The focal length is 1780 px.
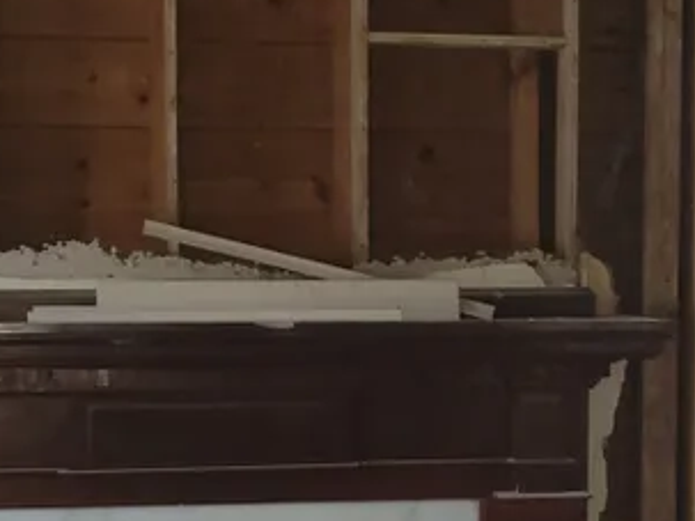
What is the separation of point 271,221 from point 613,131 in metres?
0.79

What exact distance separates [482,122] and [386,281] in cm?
47

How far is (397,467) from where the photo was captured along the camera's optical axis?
3.71m

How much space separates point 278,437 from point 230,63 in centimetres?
82

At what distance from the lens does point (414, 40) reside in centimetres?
386

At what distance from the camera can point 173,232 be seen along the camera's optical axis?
377cm

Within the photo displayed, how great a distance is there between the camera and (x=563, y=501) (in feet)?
12.3

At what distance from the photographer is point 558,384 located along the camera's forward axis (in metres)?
3.74

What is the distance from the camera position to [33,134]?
380cm

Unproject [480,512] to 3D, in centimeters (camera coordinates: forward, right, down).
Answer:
(375, 28, 53)

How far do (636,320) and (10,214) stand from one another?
4.37 ft

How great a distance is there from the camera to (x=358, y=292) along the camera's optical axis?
145 inches

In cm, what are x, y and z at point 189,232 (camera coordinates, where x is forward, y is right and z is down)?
(377, -33, -6)

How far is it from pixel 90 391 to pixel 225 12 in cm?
88

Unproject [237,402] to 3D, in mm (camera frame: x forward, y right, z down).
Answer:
(3633, -225, 292)

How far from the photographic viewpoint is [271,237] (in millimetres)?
3879

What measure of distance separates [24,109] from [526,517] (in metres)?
1.37

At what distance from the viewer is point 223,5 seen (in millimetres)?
3866
